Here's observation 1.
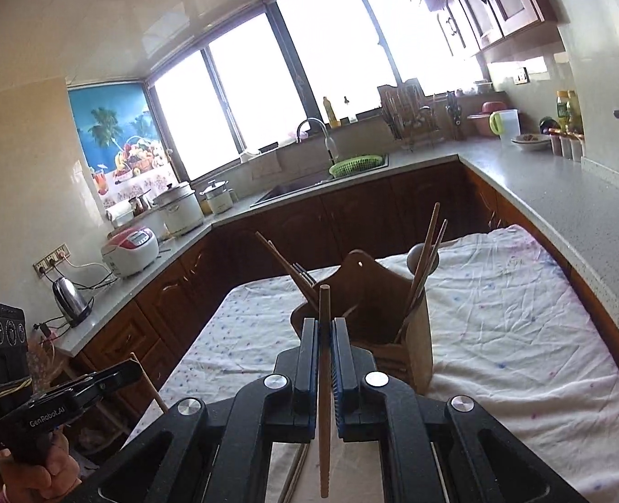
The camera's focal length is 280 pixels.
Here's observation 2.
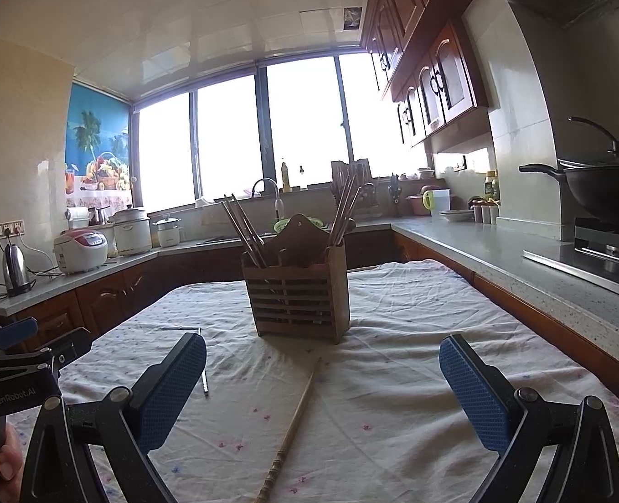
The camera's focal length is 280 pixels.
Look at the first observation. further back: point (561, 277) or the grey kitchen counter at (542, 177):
the grey kitchen counter at (542, 177)
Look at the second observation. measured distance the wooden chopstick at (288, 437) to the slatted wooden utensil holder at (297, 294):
22.4cm
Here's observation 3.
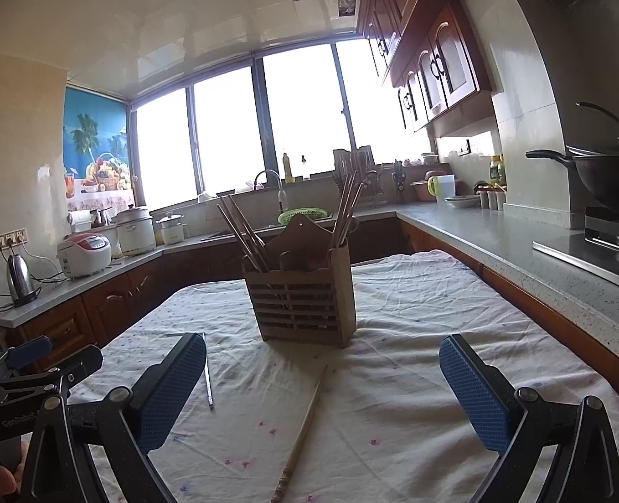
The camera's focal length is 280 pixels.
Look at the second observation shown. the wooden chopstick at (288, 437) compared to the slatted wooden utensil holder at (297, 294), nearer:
the wooden chopstick
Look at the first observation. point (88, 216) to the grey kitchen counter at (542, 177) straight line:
208.5cm
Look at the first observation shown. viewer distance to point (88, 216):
128.3cm
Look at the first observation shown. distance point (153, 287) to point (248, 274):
71.5cm
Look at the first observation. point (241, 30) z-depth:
181.6cm
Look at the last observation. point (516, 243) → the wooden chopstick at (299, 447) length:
57.1cm
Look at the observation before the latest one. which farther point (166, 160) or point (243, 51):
point (166, 160)
